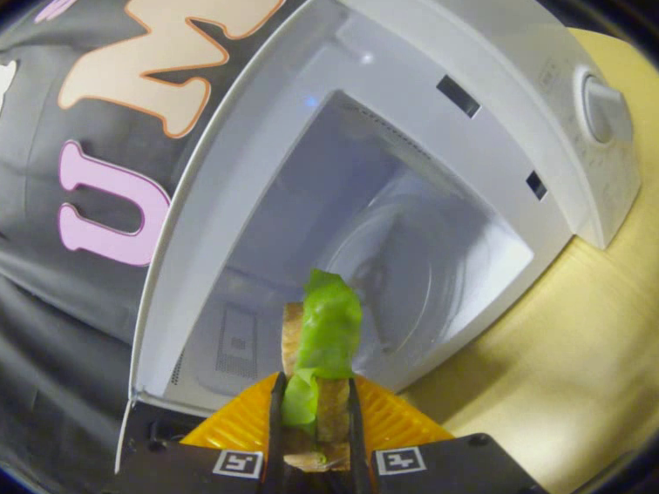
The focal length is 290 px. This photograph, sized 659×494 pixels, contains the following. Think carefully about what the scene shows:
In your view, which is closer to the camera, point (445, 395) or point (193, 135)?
point (445, 395)

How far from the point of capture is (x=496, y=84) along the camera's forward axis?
3.59 inches

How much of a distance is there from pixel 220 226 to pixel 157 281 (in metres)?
0.05

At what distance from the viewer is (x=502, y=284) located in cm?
18.1

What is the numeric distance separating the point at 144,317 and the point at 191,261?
0.190 feet

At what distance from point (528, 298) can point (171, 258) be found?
262 millimetres

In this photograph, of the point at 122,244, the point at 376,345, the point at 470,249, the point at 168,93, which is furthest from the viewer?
the point at 122,244

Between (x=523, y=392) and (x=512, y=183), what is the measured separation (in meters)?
0.18

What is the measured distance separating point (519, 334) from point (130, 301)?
2.521ft

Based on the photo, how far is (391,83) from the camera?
0.296ft

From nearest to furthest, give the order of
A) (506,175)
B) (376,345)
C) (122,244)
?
(506,175) → (376,345) → (122,244)

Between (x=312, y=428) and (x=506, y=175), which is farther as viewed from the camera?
(x=506, y=175)

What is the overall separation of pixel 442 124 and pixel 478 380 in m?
0.23

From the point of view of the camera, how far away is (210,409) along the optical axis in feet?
0.57

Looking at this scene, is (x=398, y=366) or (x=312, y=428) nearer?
(x=312, y=428)

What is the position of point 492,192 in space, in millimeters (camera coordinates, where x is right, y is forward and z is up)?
(92, 135, 36)

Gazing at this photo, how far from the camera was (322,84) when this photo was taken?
0.281 feet

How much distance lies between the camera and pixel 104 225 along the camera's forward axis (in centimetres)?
44.4

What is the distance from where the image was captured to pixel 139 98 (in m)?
0.33

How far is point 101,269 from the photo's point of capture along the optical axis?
0.50 metres

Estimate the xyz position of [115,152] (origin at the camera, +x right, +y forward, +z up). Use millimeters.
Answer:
(-384, 370, 205)

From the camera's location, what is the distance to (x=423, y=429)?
0.07 meters

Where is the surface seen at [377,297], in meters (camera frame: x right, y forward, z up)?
(0.047, 0.267, -0.056)
